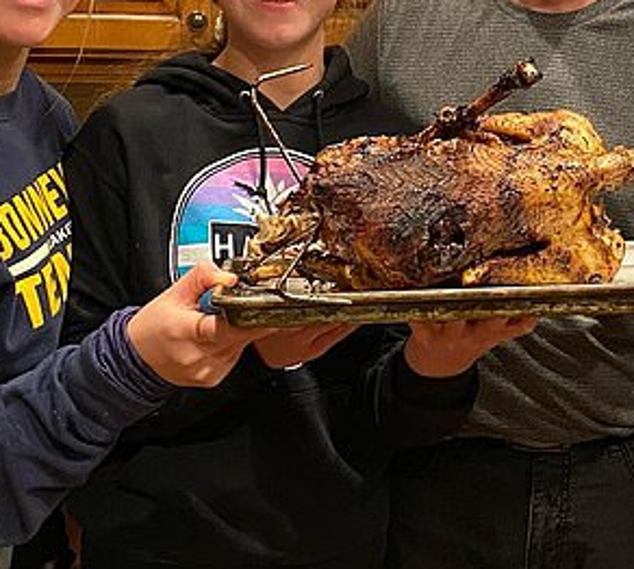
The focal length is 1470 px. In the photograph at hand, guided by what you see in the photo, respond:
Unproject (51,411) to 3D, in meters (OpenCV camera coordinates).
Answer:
(-0.20, 0.10, 1.14)

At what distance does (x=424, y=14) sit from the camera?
1.58 m

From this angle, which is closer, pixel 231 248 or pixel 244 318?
pixel 244 318

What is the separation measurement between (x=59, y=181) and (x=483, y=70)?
0.45m

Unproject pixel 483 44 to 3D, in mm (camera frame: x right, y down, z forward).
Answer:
(176, -254, 1536)

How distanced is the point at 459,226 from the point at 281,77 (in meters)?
0.33

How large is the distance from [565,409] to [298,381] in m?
0.29

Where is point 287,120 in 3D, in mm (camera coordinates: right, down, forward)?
(-28, -158, 1414)

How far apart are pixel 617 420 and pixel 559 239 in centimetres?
39

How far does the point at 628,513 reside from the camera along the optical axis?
1507mm

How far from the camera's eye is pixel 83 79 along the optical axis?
211 cm

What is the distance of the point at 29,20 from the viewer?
1.28 metres

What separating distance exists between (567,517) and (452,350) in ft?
1.01

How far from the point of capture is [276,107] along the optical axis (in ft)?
4.66

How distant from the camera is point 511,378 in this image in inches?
58.8

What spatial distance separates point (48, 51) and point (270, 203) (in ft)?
2.55

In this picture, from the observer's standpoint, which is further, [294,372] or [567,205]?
[294,372]

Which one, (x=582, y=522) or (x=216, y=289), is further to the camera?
(x=582, y=522)

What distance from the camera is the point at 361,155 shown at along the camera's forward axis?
1.18 meters

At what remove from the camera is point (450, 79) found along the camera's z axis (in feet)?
5.03

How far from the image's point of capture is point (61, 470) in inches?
45.6
